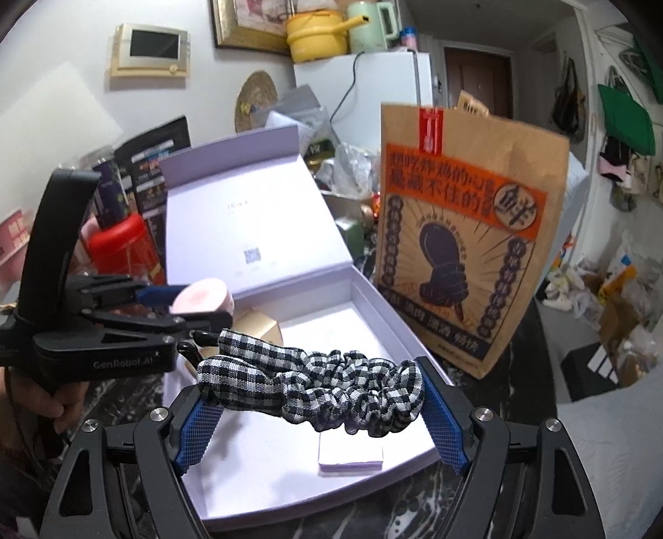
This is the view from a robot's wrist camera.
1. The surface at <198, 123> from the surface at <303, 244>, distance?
Around 58.1 cm
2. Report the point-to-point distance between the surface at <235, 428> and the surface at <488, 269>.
Around 25.9 cm
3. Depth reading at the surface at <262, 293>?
Around 29.0 cm
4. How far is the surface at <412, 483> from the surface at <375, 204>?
Around 43.0 cm
